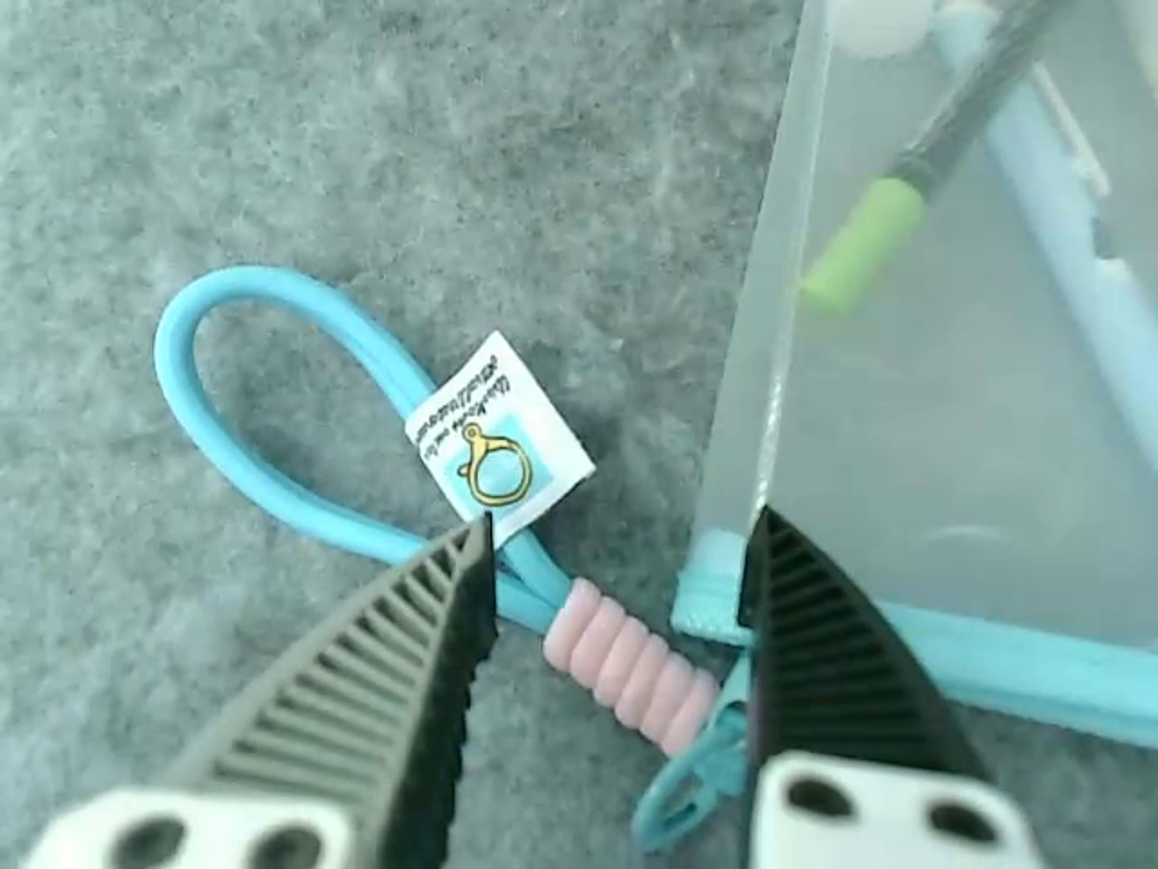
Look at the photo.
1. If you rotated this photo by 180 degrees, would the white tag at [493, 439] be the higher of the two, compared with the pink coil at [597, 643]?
No
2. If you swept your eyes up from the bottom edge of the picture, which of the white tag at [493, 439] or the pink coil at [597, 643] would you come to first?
The pink coil
